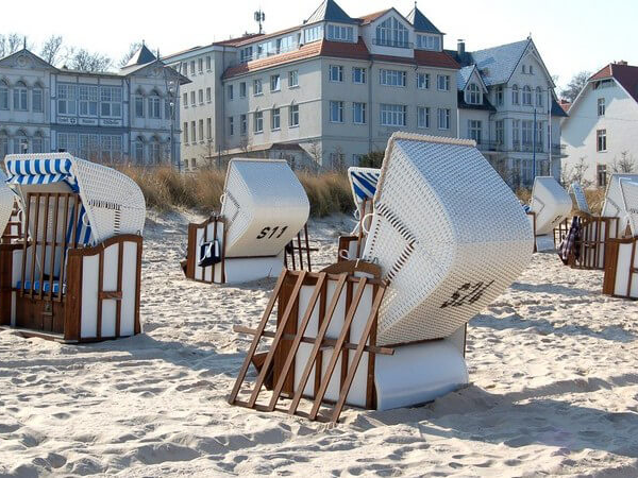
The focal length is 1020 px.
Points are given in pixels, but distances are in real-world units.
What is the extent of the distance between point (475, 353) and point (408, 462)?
419 centimetres

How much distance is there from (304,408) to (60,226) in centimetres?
460

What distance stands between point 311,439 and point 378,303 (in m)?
1.02

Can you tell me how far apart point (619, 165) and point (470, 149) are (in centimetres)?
5751

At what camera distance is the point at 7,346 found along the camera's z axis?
9227 mm

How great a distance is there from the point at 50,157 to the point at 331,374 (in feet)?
15.2

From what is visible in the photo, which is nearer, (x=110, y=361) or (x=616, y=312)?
(x=110, y=361)

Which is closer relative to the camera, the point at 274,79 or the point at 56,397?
the point at 56,397

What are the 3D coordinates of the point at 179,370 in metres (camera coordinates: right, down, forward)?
(-1.13, 1.07, 8.25)

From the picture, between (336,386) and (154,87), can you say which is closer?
(336,386)

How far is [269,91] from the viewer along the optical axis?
55.4 metres

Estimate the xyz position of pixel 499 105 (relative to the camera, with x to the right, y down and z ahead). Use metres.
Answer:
(10.74, -7.95, 60.98)

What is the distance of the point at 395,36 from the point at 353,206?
28.5 metres

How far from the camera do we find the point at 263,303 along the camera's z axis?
1321 cm

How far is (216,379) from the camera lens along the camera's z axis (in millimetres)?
7873

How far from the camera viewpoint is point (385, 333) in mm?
6827

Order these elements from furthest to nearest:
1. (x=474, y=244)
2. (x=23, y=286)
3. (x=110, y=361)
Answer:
1. (x=23, y=286)
2. (x=110, y=361)
3. (x=474, y=244)

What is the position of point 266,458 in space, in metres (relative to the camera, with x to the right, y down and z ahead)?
(-0.29, 1.19, 5.54)

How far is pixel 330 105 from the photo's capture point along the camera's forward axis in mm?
52053

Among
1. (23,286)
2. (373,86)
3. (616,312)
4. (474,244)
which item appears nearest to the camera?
(474,244)

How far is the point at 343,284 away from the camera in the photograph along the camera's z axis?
676cm

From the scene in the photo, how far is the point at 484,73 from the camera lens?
62.4m

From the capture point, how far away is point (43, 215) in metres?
10.6
